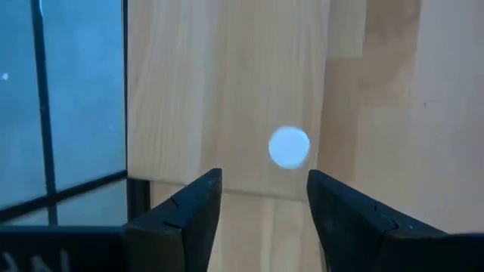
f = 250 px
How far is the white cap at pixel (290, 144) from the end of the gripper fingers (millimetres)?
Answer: ~56 mm.
